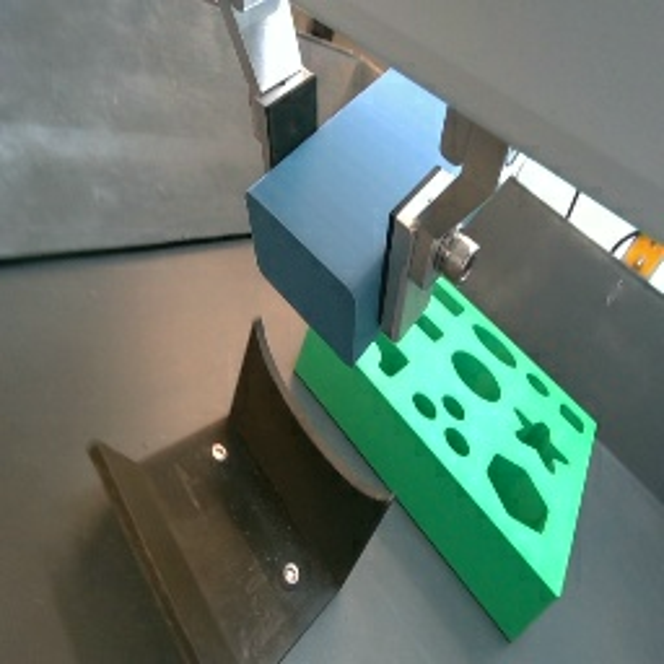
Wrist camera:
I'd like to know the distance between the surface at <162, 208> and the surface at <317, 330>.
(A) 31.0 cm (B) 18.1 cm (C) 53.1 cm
A
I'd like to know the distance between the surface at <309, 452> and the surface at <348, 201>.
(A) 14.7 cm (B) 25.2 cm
A
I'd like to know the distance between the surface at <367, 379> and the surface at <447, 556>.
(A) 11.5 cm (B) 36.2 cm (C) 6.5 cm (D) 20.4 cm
A
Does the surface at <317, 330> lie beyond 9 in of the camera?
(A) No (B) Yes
A
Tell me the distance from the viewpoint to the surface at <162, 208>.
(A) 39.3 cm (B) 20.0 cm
A
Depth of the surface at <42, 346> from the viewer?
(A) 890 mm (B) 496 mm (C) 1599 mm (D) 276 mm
D
